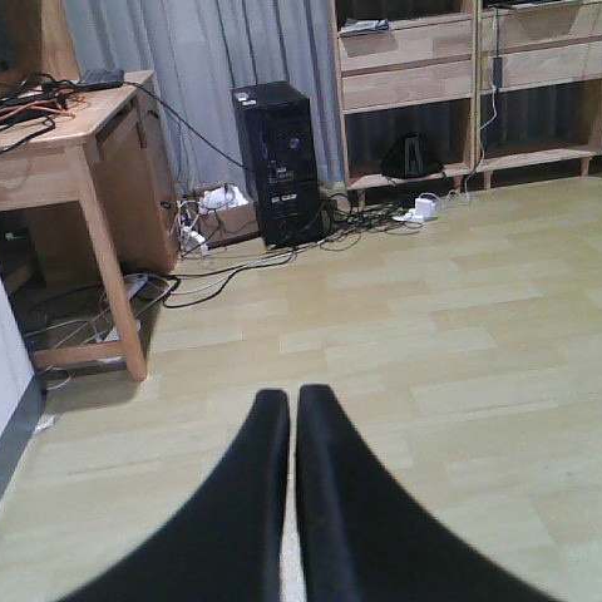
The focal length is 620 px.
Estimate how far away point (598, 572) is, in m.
1.093
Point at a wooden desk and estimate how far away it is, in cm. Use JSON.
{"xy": [44, 138], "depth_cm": 154.3}
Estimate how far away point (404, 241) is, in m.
2.494
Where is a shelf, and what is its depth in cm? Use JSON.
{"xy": [457, 82], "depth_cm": 263.9}
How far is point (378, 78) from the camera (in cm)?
262.3
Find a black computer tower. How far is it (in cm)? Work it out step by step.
Pixel: (280, 162)
Edge pixels: (268, 82), (293, 245)
Size in pixels = sqrt((293 - 268)^2 + (245 - 82)^2) = 165 px
True size: about 69.9 cm
Depth = focal length * true size / size in pixels = 620 * 69.9 / 165 = 262.7 cm
